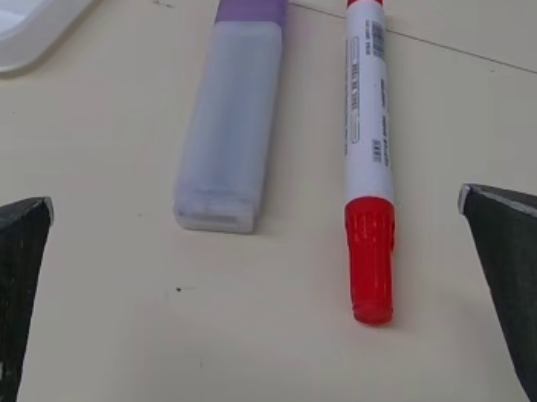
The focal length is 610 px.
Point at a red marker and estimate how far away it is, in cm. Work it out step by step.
Pixel: (369, 211)
Edge pixels: (346, 157), (390, 157)
Size in the image = 390 - 346 = 44 px
Real size ≈ 1.3 cm
Distance from the camera = focal length * real size / size in the image = 610 * 1.3 / 44 = 18.0 cm
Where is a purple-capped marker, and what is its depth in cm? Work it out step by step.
Pixel: (227, 145)
Edge pixels: (198, 92), (274, 104)
Size in the image = sqrt((274 - 198)^2 + (104 - 92)^2) = 77 px
Real size ≈ 2.6 cm
Distance from the camera = focal length * real size / size in the image = 610 * 2.6 / 77 = 20.6 cm
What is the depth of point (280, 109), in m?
0.213
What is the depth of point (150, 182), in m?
0.196
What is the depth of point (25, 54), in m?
0.243
